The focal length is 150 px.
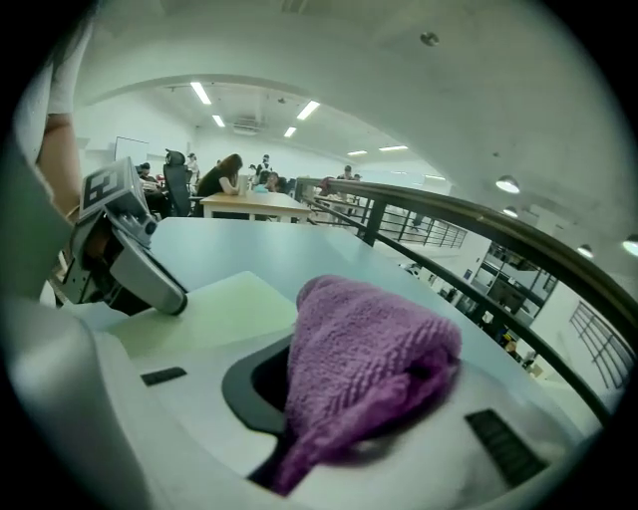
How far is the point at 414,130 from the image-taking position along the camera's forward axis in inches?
80.06

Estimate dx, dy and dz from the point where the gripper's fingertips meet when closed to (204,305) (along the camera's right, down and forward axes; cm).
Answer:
(-11.0, 0.1, 2.1)

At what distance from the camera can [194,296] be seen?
0.132 metres

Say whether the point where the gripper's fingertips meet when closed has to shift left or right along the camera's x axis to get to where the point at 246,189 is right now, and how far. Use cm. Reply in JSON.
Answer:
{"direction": "left", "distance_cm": 69.5}

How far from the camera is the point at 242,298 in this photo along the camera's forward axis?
15.1 cm

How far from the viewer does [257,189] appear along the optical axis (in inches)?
71.03

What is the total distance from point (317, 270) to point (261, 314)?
225 millimetres

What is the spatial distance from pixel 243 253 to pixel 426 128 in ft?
11.864

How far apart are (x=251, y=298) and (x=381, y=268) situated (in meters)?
0.389

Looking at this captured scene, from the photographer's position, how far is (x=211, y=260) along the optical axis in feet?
0.963

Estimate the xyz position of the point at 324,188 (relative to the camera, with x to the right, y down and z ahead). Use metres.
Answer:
(0.042, -0.514, 1.162)

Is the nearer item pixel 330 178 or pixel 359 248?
pixel 359 248

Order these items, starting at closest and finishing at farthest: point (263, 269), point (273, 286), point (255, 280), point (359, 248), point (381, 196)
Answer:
point (255, 280) < point (273, 286) < point (263, 269) < point (359, 248) < point (381, 196)

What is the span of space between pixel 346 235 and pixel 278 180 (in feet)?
7.569

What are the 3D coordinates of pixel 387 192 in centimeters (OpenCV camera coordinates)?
(30.3, -26.7, 61.4)

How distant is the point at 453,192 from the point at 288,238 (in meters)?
5.495

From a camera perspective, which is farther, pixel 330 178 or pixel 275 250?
pixel 330 178

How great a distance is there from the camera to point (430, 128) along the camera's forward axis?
1998mm

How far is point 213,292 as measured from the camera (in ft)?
0.478

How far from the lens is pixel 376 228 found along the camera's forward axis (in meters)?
0.698

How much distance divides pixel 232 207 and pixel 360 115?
234.2cm

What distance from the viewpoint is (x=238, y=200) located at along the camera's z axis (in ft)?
3.381

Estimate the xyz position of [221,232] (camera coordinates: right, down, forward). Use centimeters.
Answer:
(-31.6, -6.4, 43.8)

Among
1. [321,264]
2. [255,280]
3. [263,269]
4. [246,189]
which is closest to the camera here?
[255,280]

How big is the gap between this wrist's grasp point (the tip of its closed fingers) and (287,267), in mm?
242

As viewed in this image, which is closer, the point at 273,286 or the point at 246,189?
the point at 273,286
